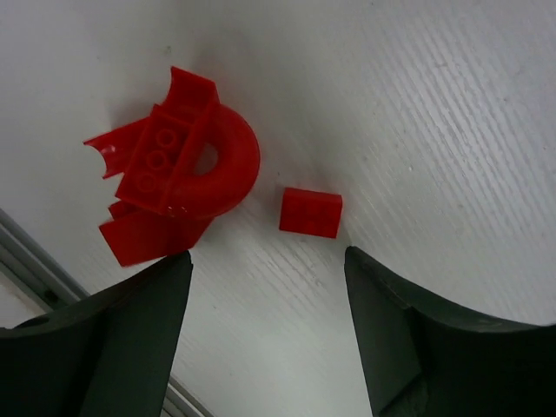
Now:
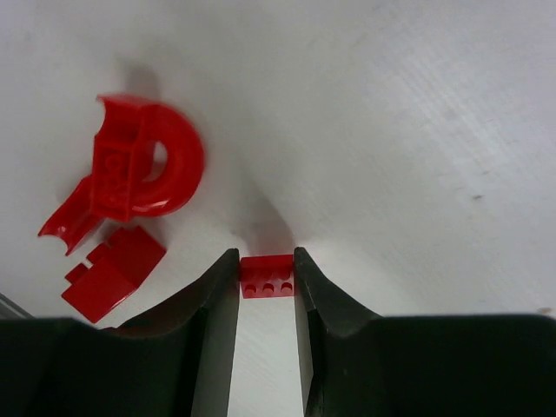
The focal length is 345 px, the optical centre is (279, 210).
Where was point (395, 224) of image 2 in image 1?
[476, 197]
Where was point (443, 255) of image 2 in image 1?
[520, 240]
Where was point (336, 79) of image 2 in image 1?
[451, 16]
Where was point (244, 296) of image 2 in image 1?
on the gripper
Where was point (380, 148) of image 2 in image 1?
[481, 107]
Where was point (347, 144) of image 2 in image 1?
[445, 97]
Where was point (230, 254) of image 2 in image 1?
on the gripper
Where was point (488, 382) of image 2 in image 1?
on the gripper
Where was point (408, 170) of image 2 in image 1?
[506, 136]
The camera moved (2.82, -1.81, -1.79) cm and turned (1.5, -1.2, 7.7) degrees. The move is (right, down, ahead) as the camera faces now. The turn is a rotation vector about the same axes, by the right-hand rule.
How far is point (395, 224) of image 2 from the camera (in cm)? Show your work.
Same point in image 1: (476, 197)
Lens distortion: small
Corrected for the turn = (476, 197) rotated by (-1.5, 1.2, -7.7) degrees = (482, 179)
Shift in x = 482 - 395 = 87 px
Pixels from centre = 482 - 279 = 203 px
Depth = (focal length × move right - pixels from centre × move ahead) / shift = (345 × 2.82 - 203 × (-1.79)) / 87 = (972.9 - (-363.37)) / 87 = 1336.27 / 87 = 15.4 cm
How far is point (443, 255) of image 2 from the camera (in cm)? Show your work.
Same point in image 1: (520, 240)
Lens distortion: small
Corrected for the turn = (520, 240) rotated by (-1.5, 1.2, -7.7) degrees = (534, 216)
Shift in x = 534 - 443 = 91 px
Pixels from centre = 534 - 279 = 255 px
Depth = (focal length × move right - pixels from centre × move ahead) / shift = (345 × 2.82 - 255 × (-1.79)) / 91 = (972.9 - (-456.45)) / 91 = 1429.35 / 91 = 15.7 cm
